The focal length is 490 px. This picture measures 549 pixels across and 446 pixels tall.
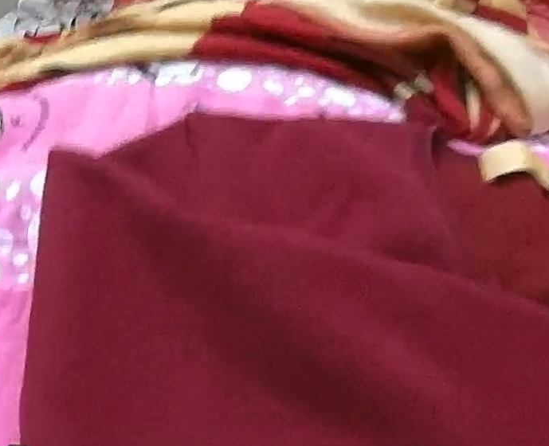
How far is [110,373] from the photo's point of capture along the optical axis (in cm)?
12.8

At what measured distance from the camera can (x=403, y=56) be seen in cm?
29.8

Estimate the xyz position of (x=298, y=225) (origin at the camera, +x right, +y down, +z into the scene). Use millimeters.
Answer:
(9, 1, 185)

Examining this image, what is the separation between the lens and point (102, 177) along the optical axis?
0.534 ft

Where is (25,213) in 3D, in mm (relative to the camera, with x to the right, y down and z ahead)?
(-110, -8, 198)

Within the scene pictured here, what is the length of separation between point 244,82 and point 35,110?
11.6cm

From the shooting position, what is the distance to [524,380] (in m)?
0.154

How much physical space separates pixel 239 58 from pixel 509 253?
187 mm

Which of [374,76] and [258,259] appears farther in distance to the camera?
[374,76]

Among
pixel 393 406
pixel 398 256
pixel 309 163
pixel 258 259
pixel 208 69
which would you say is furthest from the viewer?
pixel 208 69

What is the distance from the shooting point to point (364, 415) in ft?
0.442

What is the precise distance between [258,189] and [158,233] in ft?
0.162

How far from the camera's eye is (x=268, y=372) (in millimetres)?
140

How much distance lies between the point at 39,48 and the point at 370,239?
0.365 meters

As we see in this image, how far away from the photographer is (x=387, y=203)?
0.197 metres

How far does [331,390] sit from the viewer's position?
0.457 ft

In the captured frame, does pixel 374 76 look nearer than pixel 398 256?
No
